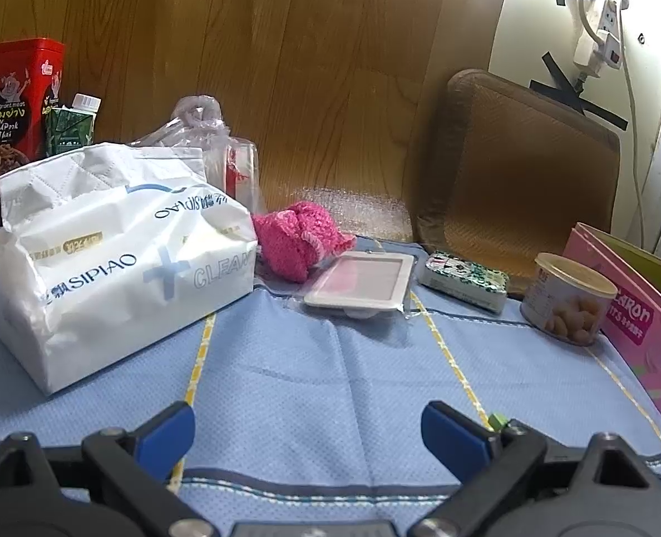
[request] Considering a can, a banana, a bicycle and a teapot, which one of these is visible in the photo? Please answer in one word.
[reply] Can
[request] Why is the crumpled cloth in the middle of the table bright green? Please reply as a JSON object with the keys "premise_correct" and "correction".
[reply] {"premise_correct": false, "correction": "The crumpled cloth is bright pink, not green."}
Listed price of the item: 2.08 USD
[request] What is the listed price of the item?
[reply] 2.08 USD
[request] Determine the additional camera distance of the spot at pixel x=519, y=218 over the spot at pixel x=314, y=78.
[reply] 7.4 cm
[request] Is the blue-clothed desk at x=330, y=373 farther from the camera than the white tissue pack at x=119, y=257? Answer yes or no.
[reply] yes
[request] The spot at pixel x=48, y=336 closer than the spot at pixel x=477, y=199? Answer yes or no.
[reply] yes
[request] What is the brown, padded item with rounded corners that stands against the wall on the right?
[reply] It appears to be a chair backrest.
